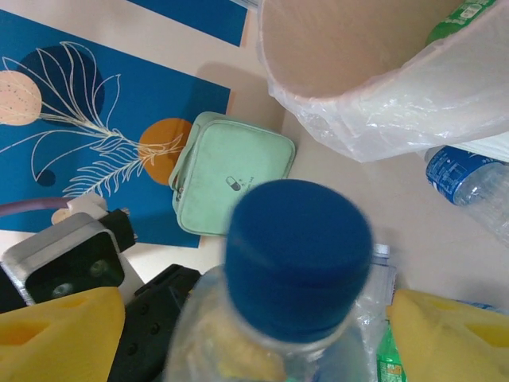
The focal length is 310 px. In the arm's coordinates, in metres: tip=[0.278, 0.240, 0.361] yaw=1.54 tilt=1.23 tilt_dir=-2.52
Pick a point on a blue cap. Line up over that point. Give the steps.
Blue cap: pixel (298, 255)
Going straight down, the gripper lands: right of the image
Gap right in the image ≈ 0.043 m, ignoring height (the point only appears left of the landing spot because of the viewpoint)
Gap up in the image ≈ 0.006 m
Image right, in the arm's axes = (cos(yaw), sin(yaw)) = (cos(1.54), sin(1.54)) = (0.031, 1.000)
Image up, in the arm's axes = (-sin(yaw), cos(yaw)) = (-1.000, 0.031)
Move = gap right · image right + gap up · image up = 0.043 · (0.031, 1.000) + 0.006 · (-1.000, 0.031) = (-0.005, 0.043) m
Goal = tip + move = (0.278, 0.240) + (-0.005, 0.043) = (0.273, 0.283) m
Length of the move = √((-0.005)² + 0.043²) = 0.043 m
Lined up before moving (within 0.02 m)? 0.043 ≥ 0.02, so no
